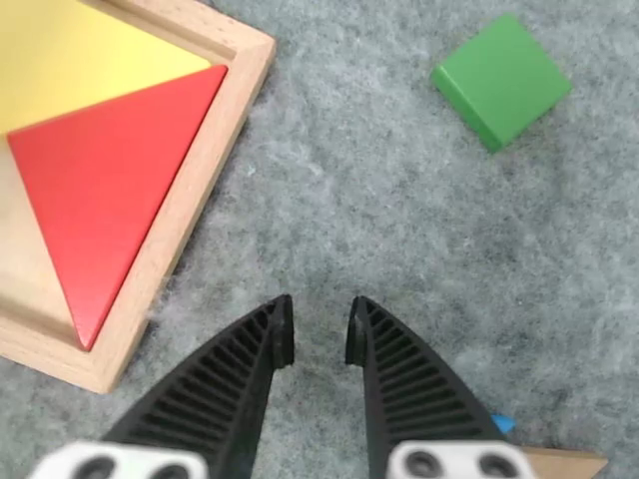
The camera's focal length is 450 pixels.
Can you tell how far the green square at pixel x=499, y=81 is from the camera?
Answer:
That's 15.5 cm.
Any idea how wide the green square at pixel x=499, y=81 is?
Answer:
Looks like 3.7 cm.
